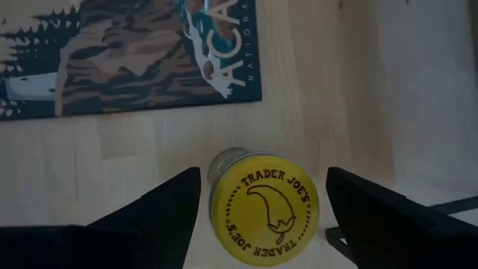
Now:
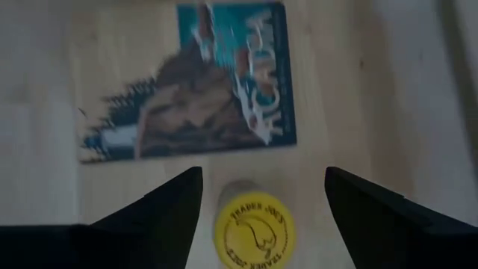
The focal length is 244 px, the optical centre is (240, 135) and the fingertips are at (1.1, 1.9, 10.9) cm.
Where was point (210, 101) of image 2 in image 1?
[153, 44]
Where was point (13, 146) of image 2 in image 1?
out of view
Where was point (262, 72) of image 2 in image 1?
[220, 9]
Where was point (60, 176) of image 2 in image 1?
out of view
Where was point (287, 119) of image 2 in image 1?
[251, 68]
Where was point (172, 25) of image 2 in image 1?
out of view
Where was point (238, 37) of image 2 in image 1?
out of view
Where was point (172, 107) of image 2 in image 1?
[104, 49]
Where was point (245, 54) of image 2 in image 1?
out of view
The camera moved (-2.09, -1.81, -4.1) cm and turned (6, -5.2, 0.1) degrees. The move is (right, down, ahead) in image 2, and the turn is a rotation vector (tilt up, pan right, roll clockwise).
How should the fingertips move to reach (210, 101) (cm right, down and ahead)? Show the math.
Same point in image 1: (153, 44)
Lens distortion: small
With the camera's turn undone = (153, 44) rotated by (-6, 5.2, -0.1) degrees = (179, 74)
Shift in x = 179 - 210 = -31 px
Pixels from centre = 179 - 240 = -61 px
Depth = (focal length * move right - pixels from centre * move ahead) / shift = (244 * (-2.09) - (-61) * (-4.1)) / (-31) = (-509.96 - 250.1) / (-31) = -760.06 / (-31) = 24.5 cm
Right of the camera = (x - centre x) * depth / focal length = (210 - 240) * 24.5 / 244 = -3.0 cm
Down from the camera = (y - centre y) * depth / focal length = (101 - 135) * 24.5 / 244 = -3.4 cm
From the fingertips = (right, down, depth) - fingertips = (-3.0, -3.4, 24.5) - (1.1, 1.9, 10.9) = (-4.1, -5.3, 13.6) cm
Between the fingers? no
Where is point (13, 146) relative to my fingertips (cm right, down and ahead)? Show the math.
Same point in image 1: out of view, so can't triangulate
Depth by eye: about 23.5 cm
Right of the camera: about -22.2 cm
Down from the camera: about 1.1 cm
From the fingertips = (right, down, depth) - fingertips = (-22.2, 1.1, 23.5) - (1.1, 1.9, 10.9) = (-23.3, -0.8, 12.6) cm
Between the fingers? no
